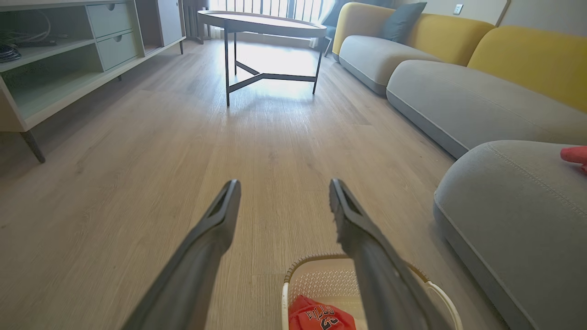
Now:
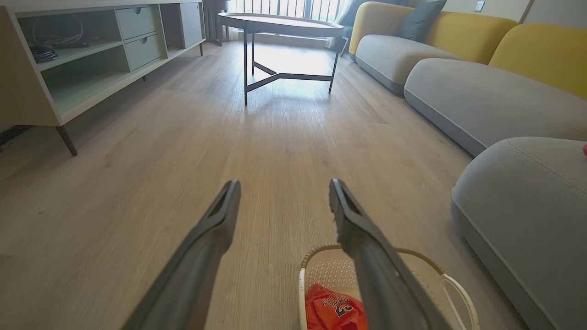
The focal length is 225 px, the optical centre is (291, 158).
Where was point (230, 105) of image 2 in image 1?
[211, 106]
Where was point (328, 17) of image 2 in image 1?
[311, 17]
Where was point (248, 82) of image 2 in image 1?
[230, 82]
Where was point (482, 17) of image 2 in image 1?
[461, 20]
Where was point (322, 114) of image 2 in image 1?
[306, 116]
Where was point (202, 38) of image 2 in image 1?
[183, 36]
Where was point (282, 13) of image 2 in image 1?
[265, 13]
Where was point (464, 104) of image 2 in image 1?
[445, 106]
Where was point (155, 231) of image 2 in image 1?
[129, 244]
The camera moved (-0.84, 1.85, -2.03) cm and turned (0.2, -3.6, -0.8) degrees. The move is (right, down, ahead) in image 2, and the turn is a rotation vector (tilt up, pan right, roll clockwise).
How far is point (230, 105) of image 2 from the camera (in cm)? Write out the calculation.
Match in image 1: (211, 106)
Lens distortion: small
Without the rotation = (211, 106) rotated by (-0.2, 3.6, 0.8) degrees = (227, 107)
Shift in x = 227 − 230 = -3 px, too small to triangulate
Depth ≈ 139.3 cm
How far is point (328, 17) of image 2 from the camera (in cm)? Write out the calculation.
Match in image 1: (311, 17)
Lens distortion: small
Without the rotation = (311, 17) rotated by (-0.2, 3.6, 0.8) degrees = (327, 17)
Shift in x = 327 − 328 = -1 px, too small to triangulate
Depth ≈ 338.5 cm
